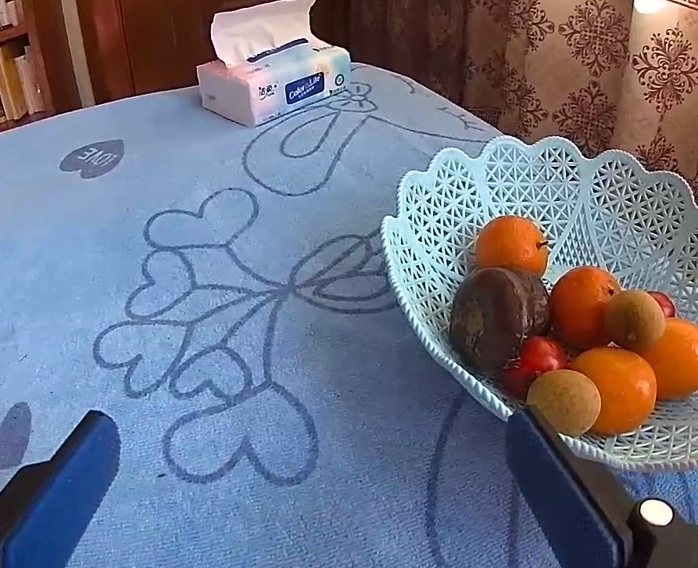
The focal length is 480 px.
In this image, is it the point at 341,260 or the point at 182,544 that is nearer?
the point at 182,544

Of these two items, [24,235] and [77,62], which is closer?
[24,235]

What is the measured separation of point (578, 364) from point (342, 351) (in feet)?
0.343

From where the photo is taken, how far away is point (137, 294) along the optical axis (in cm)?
24.4

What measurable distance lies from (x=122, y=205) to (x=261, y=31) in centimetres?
22.7

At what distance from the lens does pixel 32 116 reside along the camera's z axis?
1016 mm

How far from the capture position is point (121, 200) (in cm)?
31.2

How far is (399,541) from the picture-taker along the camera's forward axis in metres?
0.154

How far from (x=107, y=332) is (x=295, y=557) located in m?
0.147

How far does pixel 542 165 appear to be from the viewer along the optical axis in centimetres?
27.4

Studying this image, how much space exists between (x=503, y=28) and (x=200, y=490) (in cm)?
104.6

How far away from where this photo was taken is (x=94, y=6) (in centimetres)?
105.6

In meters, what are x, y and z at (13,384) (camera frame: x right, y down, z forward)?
(-0.165, 0.051, 0.193)

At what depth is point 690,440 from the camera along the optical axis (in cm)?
15.2

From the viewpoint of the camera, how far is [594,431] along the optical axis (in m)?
0.171

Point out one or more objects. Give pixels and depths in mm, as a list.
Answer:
- blue table (20, 307): 232 mm

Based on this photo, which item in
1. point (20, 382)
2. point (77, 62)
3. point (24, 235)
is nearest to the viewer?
point (20, 382)

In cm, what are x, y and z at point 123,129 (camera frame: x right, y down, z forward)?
(-21.6, -15.0, 41.2)
